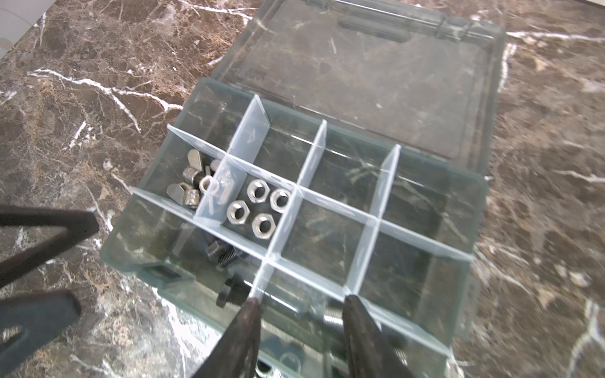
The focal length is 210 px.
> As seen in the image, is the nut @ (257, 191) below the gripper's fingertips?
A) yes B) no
B) no
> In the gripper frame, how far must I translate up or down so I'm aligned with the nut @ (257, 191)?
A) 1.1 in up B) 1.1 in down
B) 1.1 in down
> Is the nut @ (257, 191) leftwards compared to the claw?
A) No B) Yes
B) Yes
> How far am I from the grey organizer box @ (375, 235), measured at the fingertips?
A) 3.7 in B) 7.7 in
A) 3.7 in
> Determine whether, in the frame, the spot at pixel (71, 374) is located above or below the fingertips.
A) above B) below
B) below
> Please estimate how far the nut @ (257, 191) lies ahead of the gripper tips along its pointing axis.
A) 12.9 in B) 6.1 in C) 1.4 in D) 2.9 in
B) 6.1 in
